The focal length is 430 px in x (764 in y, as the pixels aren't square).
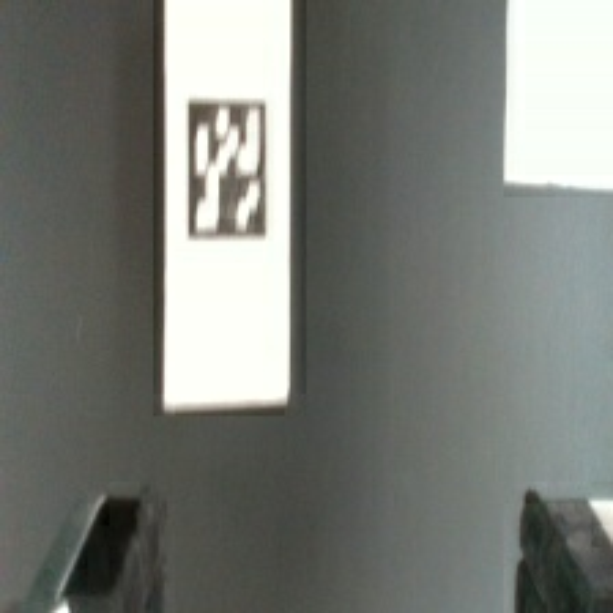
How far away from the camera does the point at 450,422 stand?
0.470 ft

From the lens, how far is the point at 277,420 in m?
0.139

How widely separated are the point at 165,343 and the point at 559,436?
127 mm

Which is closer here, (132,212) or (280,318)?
(280,318)

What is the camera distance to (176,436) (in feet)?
0.451

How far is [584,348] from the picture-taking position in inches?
5.76

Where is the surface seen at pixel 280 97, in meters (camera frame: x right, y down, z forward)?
(-0.008, -0.030, 0.111)

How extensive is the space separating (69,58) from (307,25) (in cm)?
7.5

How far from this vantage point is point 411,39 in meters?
0.142

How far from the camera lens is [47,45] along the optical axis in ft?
0.442

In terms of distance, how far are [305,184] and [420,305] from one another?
0.044 meters

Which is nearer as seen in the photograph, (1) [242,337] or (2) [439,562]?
(1) [242,337]

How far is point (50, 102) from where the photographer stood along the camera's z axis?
0.443 feet

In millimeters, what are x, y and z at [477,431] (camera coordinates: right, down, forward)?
(55, 24, 144)

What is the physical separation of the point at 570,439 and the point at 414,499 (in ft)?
0.178

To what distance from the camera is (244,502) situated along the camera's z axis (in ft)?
0.455

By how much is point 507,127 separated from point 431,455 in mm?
66

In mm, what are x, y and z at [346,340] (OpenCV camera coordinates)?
(12, 7, 141)

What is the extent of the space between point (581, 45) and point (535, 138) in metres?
0.024

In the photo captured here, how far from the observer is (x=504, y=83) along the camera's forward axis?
0.144m
